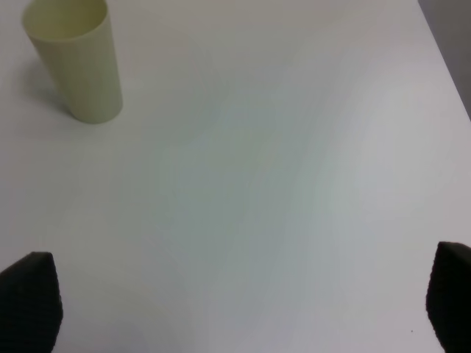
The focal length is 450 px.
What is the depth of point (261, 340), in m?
0.34
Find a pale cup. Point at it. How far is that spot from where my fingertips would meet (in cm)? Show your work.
Where the fingertips would meet: pixel (246, 288), depth ≈ 12.0 cm
Pale cup: pixel (73, 62), depth ≈ 38.1 cm
Ahead = object depth − fingertip depth = 38.1 − 12.0 = 26.1 cm
Right of the fingertips ≈ -14.0 cm
Down from the fingertips ≈ -12.6 cm
Total distance = √(ahead² + right² + down²) = √(26.1² + (-14.0)² + (-12.6)²) = 32.2 cm
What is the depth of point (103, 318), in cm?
34.2
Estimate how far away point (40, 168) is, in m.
0.42
